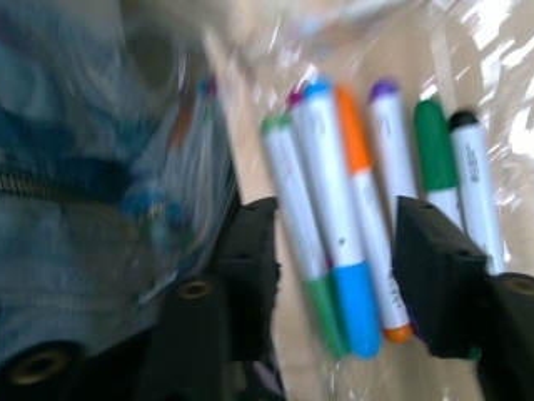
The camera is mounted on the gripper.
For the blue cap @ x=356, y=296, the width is 1.7 centimetres.
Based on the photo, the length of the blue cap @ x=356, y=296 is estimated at 4.7 centimetres.
